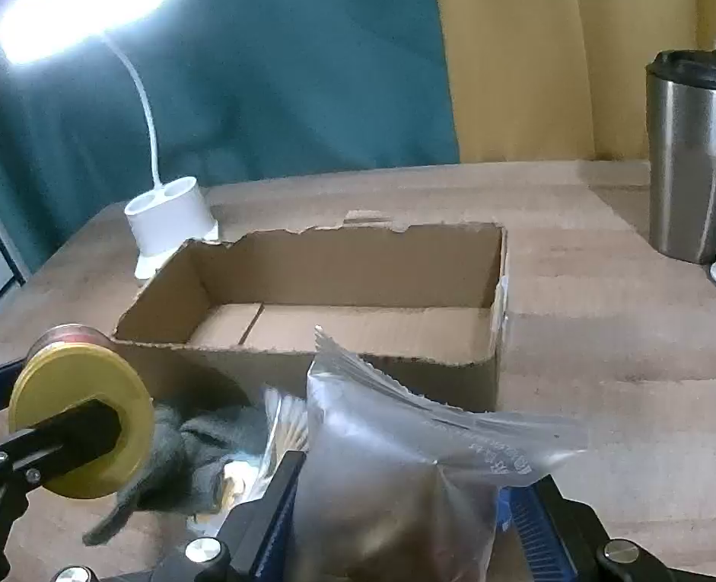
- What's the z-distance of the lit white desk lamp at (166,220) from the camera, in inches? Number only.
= 18.3
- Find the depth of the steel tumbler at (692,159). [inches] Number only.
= 10.7
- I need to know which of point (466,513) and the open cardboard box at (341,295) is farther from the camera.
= open cardboard box at (341,295)
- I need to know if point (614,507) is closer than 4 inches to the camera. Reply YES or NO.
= NO.
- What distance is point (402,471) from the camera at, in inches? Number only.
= 3.7
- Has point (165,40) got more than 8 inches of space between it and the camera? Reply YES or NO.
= YES.
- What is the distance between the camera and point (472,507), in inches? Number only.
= 3.8
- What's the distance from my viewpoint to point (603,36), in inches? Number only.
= 16.4
